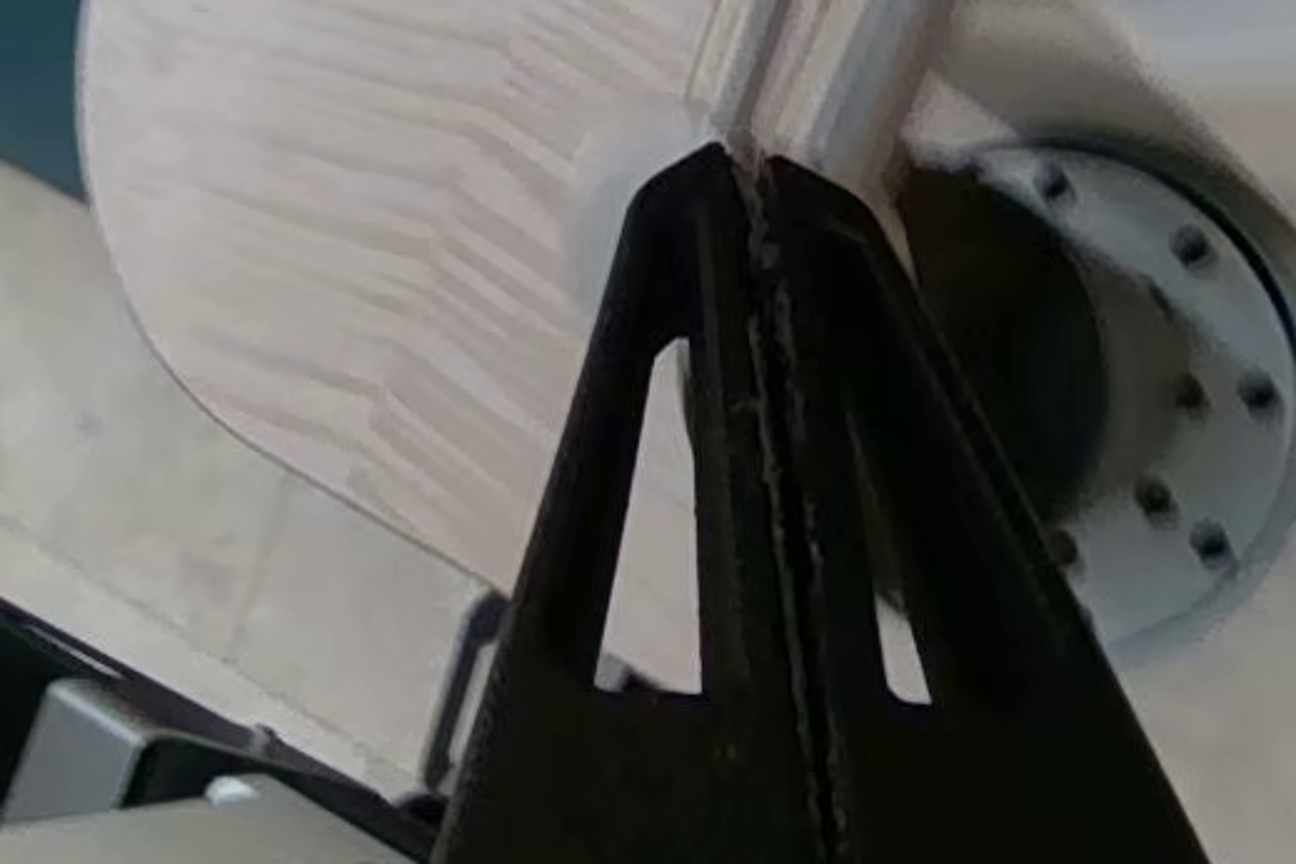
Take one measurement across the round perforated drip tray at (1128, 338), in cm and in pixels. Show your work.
True size: about 10.6 cm
Edges: (1028, 144), (1253, 579)
Size in the image = sqrt((1253 - 1028)^2 + (579 - 144)^2) = 490 px
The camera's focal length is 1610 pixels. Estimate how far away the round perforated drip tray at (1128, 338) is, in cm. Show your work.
Distance = focal length * true size / size in the image = 1610 * 10.6 / 490 = 34.8 cm
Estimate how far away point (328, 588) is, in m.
1.512
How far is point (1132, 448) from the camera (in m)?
0.353
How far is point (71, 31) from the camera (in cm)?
106.9
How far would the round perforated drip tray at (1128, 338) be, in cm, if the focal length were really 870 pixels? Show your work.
Distance = focal length * true size / size in the image = 870 * 10.6 / 490 = 18.8 cm
